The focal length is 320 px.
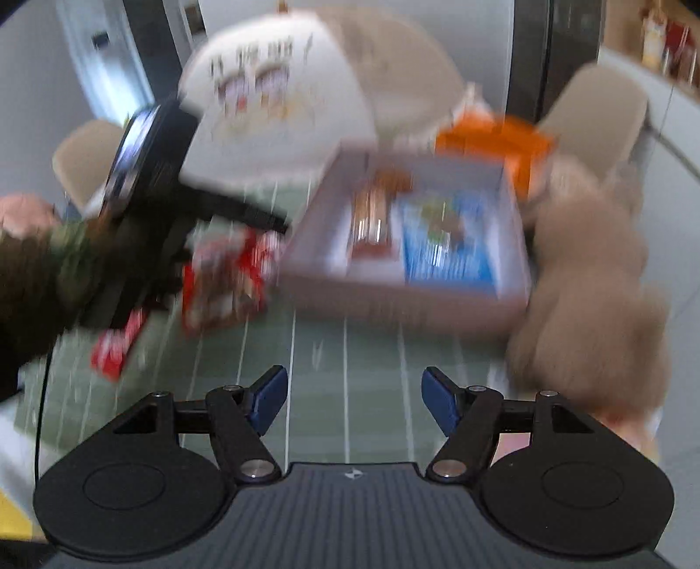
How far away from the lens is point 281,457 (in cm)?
22.4

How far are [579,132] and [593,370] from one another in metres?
1.163

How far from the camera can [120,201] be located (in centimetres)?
17.9

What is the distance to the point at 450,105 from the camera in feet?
1.851

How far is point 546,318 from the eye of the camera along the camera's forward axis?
0.668 ft

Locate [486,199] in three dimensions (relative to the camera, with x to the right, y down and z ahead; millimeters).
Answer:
(161, -114, 360)

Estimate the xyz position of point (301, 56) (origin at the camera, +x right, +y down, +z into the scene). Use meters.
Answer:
(-0.077, -0.351, 0.385)

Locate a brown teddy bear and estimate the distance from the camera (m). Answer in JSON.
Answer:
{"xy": [591, 272], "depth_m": 0.188}

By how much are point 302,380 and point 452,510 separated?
230 millimetres

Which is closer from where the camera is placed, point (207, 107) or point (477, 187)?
point (477, 187)

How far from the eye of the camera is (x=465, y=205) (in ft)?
1.144

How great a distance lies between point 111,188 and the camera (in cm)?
18.5

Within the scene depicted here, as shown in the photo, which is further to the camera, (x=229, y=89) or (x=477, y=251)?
(x=229, y=89)

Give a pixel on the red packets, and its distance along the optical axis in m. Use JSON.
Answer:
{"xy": [223, 276], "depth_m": 0.320}

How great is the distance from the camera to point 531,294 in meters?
0.221

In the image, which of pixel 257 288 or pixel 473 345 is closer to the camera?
pixel 473 345

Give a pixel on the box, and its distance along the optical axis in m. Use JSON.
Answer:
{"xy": [394, 307], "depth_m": 0.256}

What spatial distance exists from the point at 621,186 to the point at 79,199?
51.38 inches

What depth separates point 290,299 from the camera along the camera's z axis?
0.286 metres

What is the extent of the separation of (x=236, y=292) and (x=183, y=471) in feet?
0.913
